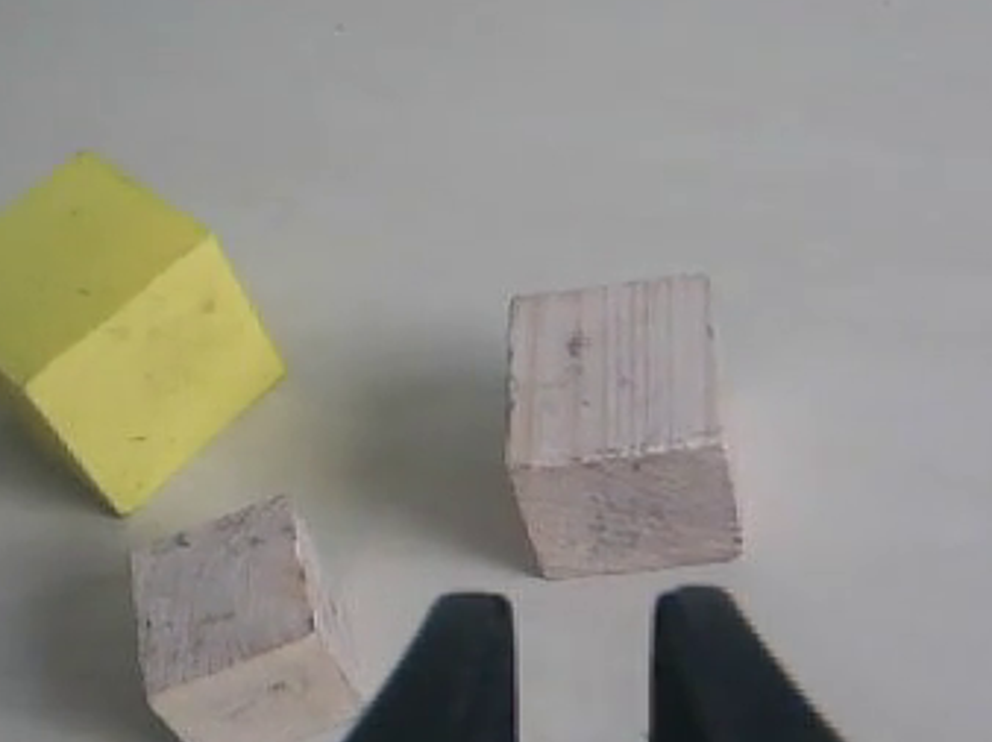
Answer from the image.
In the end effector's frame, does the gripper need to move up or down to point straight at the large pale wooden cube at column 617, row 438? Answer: Down.
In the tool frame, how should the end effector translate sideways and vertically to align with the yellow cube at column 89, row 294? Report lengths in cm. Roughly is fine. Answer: 12 centimeters left, then 5 centimeters down.
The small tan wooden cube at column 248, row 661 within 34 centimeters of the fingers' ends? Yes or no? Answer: Yes.
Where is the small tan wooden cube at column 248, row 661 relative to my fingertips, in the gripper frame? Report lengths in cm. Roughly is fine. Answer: 7 centimeters left, then 11 centimeters down, then 17 centimeters forward.
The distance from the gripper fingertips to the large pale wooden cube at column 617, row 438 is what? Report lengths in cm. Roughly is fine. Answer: 20 centimeters.
